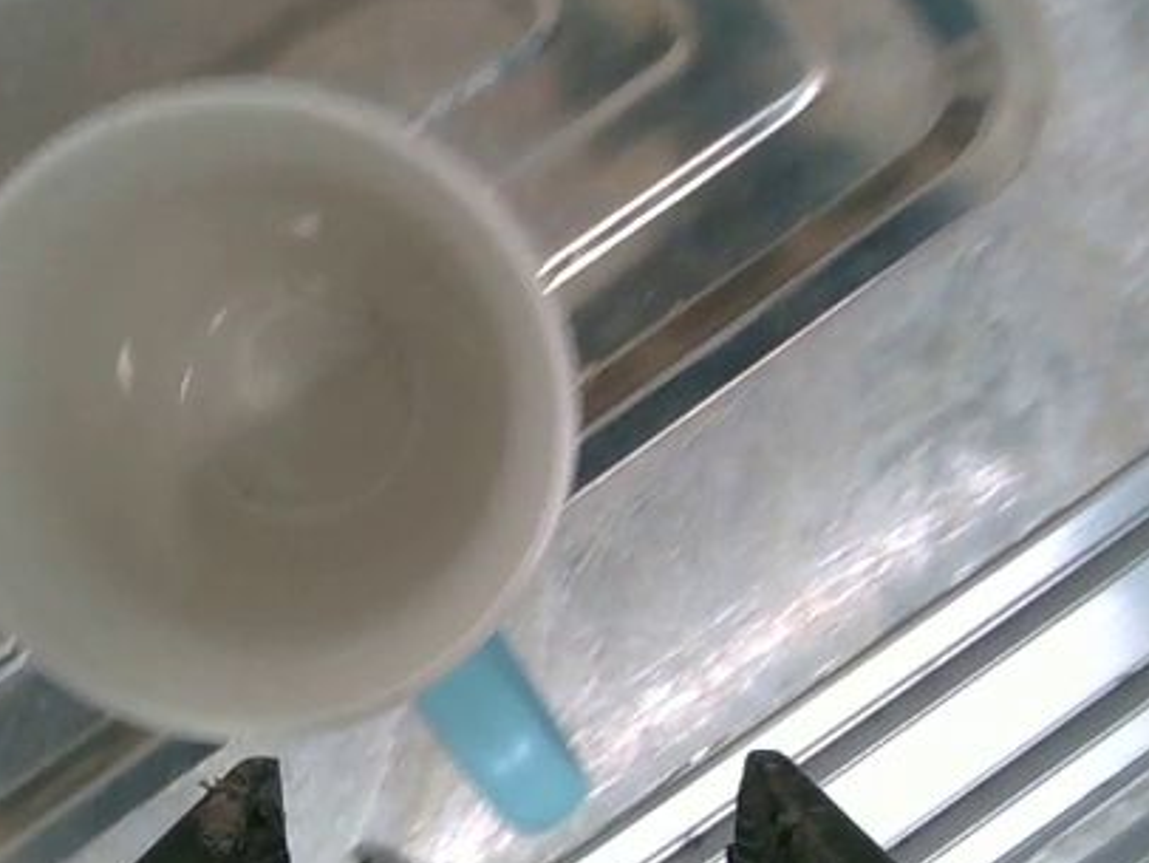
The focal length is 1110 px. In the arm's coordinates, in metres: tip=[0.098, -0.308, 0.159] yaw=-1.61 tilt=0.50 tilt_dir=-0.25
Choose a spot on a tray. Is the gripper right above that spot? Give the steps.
Tray: pixel (782, 63)
Spot straight below the gripper: (465, 688)
Gap right in the picture ≈ 0.080 m
Gap up in the picture ≈ 0.117 m
Picture right, in the arm's axes = (cos(yaw), sin(yaw)) = (cos(-1.61), sin(-1.61)) = (-0.039, -0.999)
Picture up, in the arm's axes = (-sin(yaw), cos(yaw)) = (0.999, -0.039)
Move = gap right × picture right + gap up × picture up = 0.080 × (-0.039, -0.999) + 0.117 × (0.999, -0.039) = (0.114, -0.084) m
New position = tip + move = (0.098, -0.308) + (0.114, -0.084) = (0.212, -0.392) m
Distance to move = √(0.114² + (-0.084)²) = 0.142 m
Lined up (within 0.02 m)? 0.142 ≥ 0.02, so no
